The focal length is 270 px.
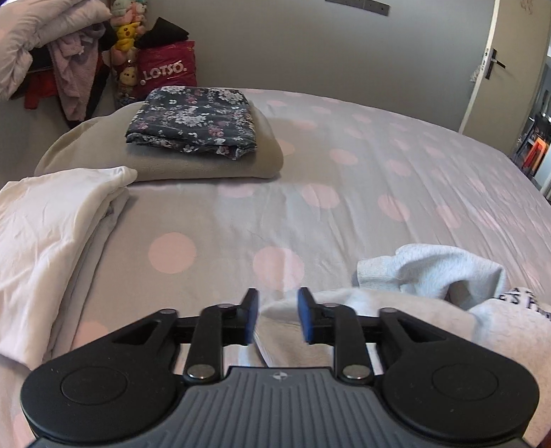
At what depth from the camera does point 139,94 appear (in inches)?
56.17

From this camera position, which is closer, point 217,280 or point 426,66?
point 217,280

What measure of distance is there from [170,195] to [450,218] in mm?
565

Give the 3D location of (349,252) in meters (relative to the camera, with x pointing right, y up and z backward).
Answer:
(0.111, -0.042, -0.382)

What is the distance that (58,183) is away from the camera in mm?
304

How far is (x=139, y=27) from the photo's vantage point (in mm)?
1184

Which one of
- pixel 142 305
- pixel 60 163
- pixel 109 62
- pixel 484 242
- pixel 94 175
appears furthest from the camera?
pixel 109 62

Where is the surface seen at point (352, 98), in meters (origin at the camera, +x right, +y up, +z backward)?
(0.531, 0.874, -1.629)

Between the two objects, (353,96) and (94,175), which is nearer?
(94,175)

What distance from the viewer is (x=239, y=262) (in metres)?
0.348

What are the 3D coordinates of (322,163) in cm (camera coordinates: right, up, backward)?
(10.0, 13.0, -55.4)

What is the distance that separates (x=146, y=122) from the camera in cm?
41.9

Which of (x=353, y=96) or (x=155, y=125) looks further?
(x=353, y=96)

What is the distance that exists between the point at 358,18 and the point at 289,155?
1.458 meters

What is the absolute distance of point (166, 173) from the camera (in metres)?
0.434

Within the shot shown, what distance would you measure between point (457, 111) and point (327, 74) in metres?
1.051

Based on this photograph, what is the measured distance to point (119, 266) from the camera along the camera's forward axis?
12.40 inches

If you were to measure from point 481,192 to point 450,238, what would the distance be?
12.79 inches

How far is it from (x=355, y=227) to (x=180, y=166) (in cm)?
31.5

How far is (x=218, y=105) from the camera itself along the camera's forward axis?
538 millimetres

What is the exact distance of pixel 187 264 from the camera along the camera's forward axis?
0.334 metres

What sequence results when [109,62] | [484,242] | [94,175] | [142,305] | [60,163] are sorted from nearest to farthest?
[142,305]
[94,175]
[60,163]
[484,242]
[109,62]

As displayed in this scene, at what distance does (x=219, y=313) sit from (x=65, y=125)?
1.657 metres
